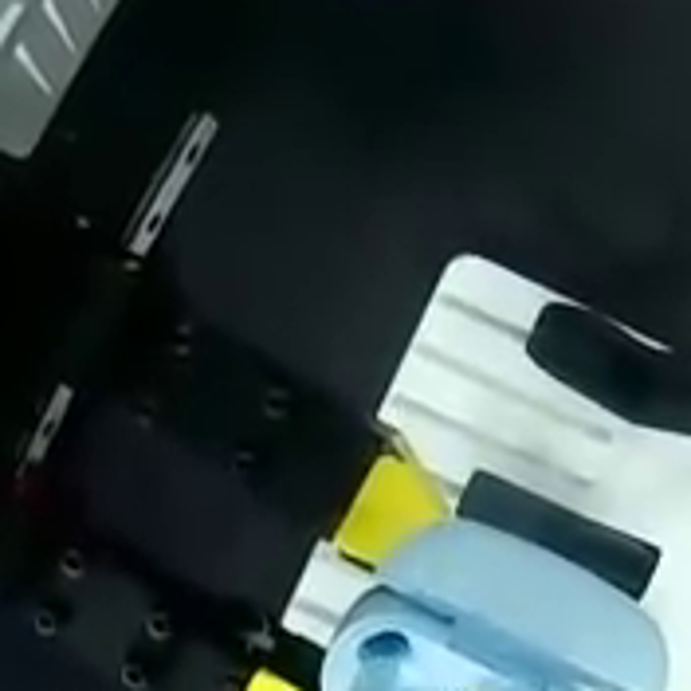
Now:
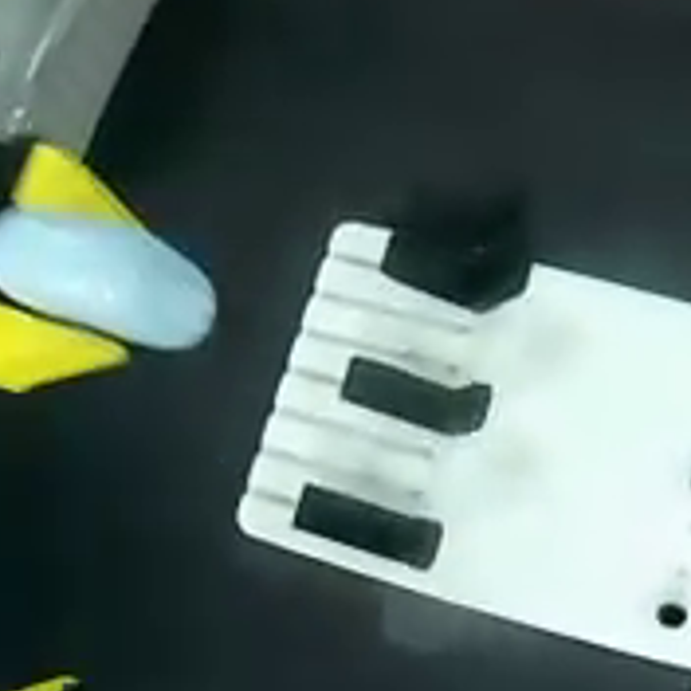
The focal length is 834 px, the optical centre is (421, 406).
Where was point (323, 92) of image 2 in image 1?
[446, 52]
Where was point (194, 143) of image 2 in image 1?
[252, 82]
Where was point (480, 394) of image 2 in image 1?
[646, 560]
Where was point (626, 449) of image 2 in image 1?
out of view
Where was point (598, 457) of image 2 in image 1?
out of view
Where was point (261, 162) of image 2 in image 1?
[348, 135]
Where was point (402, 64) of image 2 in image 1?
[555, 41]
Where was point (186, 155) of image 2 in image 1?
[239, 97]
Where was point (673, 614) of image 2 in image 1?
out of view
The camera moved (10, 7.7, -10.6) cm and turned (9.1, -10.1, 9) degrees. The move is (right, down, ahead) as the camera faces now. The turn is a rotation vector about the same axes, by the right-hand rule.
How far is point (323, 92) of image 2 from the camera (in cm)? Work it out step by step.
Match in image 1: (446, 52)
Lens distortion: too large to triangulate
Depth ≈ 42.6 cm
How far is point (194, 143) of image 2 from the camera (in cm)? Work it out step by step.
Match in image 1: (252, 82)
Lens distortion: too large to triangulate
Depth ≈ 43.1 cm
